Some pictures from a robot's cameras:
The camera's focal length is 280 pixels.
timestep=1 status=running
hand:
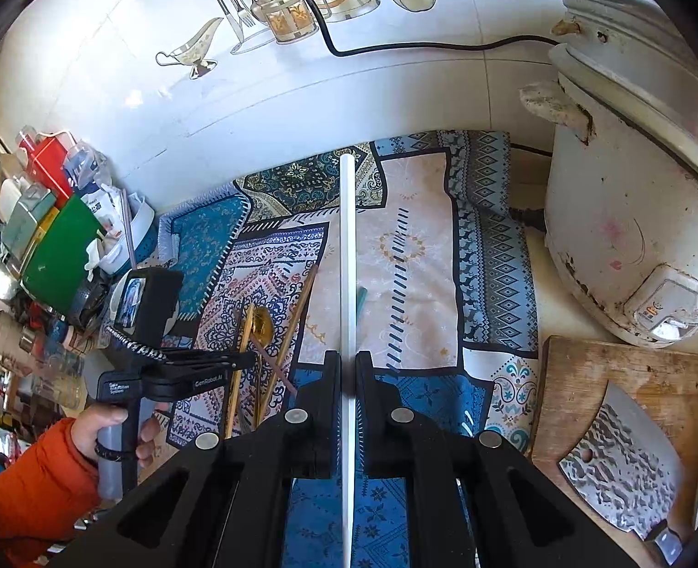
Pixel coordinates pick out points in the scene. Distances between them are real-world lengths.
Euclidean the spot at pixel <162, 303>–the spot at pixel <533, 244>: 361 millimetres
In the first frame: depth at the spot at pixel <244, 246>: 418 millimetres
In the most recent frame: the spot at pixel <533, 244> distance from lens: 268 millimetres
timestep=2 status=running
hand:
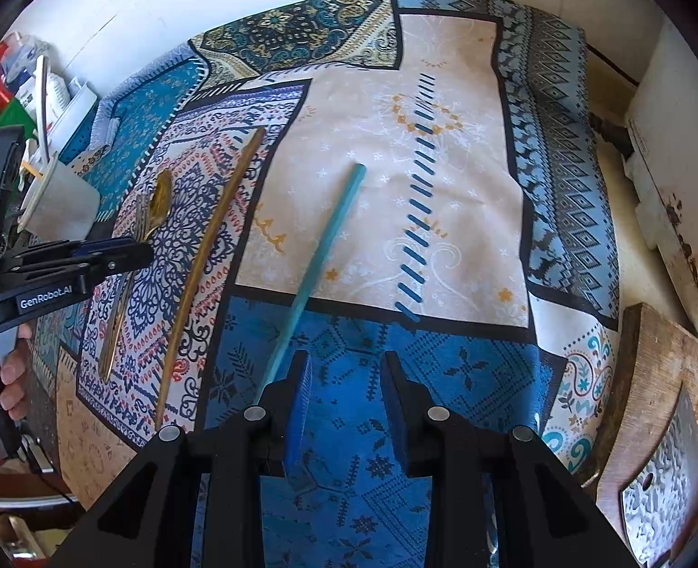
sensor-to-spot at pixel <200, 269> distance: 166 millimetres
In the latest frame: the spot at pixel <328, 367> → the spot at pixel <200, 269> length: 104 millimetres
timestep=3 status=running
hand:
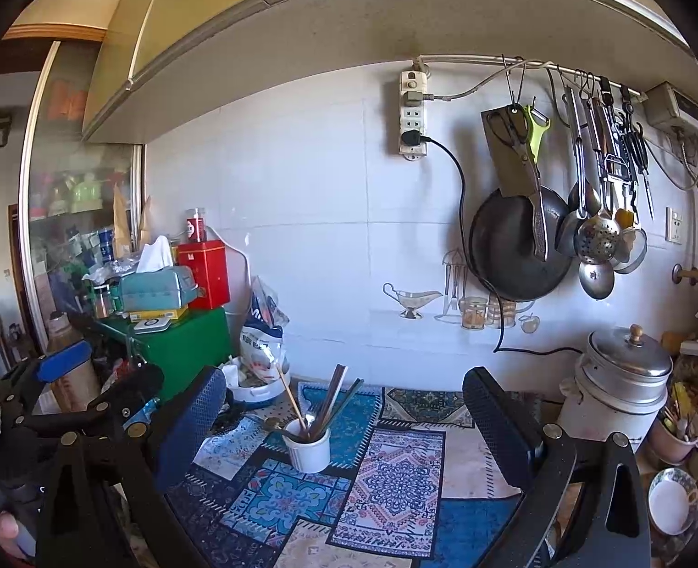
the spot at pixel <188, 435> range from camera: 77 millimetres
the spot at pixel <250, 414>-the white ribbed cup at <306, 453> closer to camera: The white ribbed cup at <306, 453>
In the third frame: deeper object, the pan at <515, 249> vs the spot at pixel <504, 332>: The spot at pixel <504, 332>
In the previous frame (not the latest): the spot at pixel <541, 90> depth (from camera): 144 millimetres
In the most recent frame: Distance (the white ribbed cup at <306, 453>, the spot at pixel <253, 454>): 158 millimetres
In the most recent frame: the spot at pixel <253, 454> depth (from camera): 517 millimetres
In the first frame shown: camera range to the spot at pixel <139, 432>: 163 millimetres
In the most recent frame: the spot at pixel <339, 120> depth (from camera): 573 millimetres
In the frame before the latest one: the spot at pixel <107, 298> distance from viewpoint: 181 millimetres
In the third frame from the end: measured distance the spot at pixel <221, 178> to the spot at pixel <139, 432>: 429 millimetres
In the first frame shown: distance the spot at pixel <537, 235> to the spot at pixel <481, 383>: 184 millimetres
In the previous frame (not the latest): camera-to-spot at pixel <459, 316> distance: 132 millimetres
